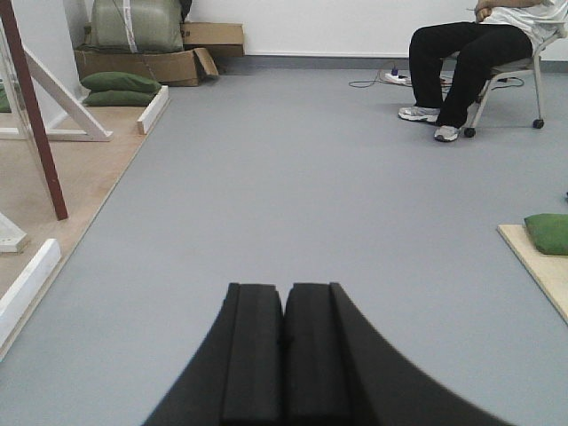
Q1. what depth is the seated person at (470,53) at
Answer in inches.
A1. 90.1 in.

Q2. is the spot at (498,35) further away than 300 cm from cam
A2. No

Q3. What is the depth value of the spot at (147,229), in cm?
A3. I'd say 172.6 cm.

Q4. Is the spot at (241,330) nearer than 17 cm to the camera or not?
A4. Yes

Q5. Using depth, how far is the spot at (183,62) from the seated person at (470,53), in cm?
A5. Roughly 195.1 cm.

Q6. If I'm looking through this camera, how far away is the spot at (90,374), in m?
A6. Estimated at 1.156 m.

